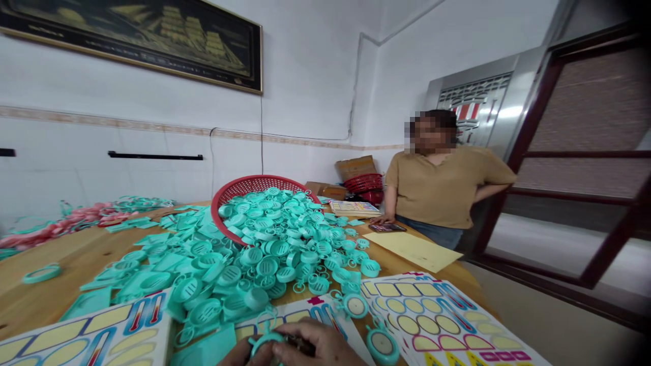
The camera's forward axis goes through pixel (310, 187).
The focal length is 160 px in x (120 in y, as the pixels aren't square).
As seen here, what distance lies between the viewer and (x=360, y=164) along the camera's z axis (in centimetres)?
192.5

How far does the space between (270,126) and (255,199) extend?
54.70 inches

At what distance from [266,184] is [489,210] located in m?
2.05

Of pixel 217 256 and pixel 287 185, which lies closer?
pixel 217 256

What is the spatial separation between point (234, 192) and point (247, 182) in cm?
7.3

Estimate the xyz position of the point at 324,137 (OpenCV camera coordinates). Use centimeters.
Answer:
(16.9, -81.2, 194.0)

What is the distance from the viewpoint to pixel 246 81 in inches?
53.07

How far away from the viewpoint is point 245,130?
149.6 centimetres

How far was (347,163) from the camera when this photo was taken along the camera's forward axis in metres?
1.94

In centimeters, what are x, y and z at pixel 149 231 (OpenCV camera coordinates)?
(-63.0, 22.7, 62.2)

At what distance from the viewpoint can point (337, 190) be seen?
67.78 inches

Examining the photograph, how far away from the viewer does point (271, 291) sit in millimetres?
358

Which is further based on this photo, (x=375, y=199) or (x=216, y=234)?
(x=375, y=199)

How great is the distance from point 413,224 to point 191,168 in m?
1.76

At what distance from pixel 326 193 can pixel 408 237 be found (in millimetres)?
1000

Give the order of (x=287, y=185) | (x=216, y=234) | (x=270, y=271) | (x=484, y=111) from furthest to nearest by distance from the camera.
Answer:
(x=484, y=111)
(x=287, y=185)
(x=216, y=234)
(x=270, y=271)

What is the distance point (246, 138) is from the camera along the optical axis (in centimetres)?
160.7

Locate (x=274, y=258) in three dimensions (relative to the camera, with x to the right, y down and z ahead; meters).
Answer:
(-0.092, 0.237, 0.401)

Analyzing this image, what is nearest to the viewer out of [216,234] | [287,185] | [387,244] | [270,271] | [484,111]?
[270,271]

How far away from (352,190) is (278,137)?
117.2cm

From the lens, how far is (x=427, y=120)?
2.467ft

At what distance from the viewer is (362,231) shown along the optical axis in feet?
2.32
